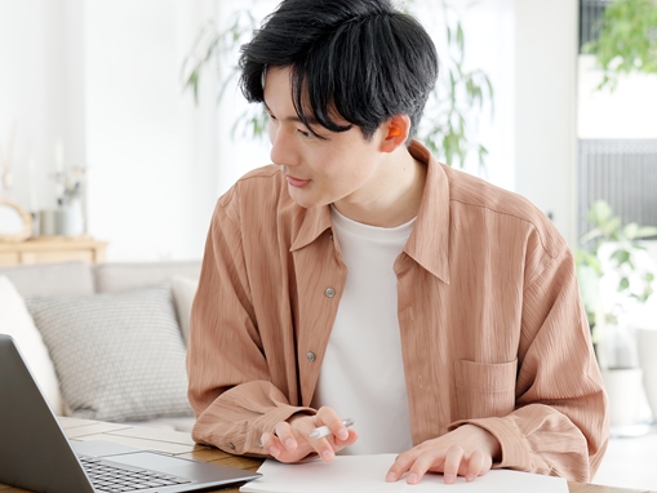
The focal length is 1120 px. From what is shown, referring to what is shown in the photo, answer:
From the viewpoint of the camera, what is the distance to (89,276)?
3.78m

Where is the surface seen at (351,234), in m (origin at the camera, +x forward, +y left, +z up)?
(1.60, -0.03, 0.02)

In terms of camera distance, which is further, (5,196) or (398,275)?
(5,196)

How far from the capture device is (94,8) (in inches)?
213

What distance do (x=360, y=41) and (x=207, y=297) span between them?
45 centimetres

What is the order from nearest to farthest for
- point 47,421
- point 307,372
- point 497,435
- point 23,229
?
point 47,421 < point 497,435 < point 307,372 < point 23,229

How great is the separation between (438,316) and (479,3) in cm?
407

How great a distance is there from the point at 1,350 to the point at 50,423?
85mm

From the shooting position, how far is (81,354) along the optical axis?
3.37 m

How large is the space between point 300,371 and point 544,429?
1.21ft

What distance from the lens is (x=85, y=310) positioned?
11.4 ft

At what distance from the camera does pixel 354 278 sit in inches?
62.6

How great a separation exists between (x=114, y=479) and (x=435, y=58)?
26.1 inches

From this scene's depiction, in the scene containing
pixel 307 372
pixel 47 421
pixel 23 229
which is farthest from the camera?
pixel 23 229

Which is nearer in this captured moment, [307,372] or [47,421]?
[47,421]

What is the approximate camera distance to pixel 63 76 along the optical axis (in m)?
5.59

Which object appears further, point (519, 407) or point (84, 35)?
point (84, 35)

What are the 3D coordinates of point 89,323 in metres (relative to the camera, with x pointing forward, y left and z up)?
(3.45, 0.74, -0.24)

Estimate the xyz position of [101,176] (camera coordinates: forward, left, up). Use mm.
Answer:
(5454, 1114, 346)

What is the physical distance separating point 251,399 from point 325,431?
0.24 m

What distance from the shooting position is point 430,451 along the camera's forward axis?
1206 mm

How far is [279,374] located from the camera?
160 centimetres

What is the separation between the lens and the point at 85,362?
11.0ft
